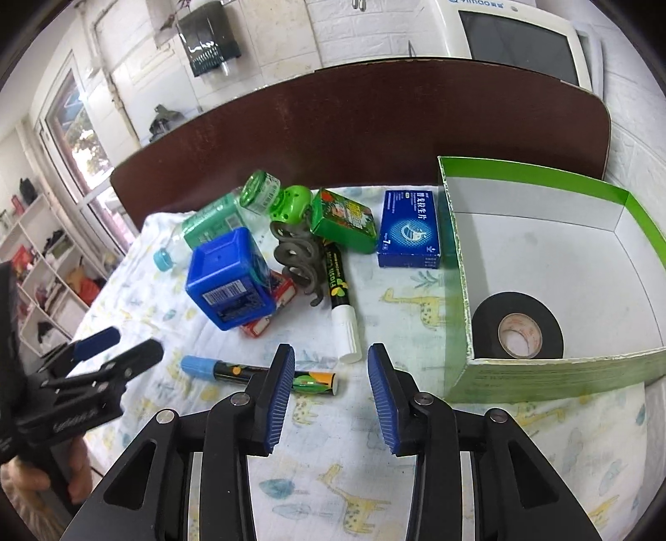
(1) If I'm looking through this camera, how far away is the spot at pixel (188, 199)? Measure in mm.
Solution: 365
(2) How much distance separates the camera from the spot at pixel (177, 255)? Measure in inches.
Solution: 11.4
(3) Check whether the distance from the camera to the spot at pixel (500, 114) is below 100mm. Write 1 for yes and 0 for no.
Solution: 0
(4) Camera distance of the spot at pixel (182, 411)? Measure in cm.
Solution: 16.8
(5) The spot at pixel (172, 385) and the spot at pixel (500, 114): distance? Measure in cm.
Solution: 41.5
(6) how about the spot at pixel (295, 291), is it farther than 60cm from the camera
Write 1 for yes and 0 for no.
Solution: 0
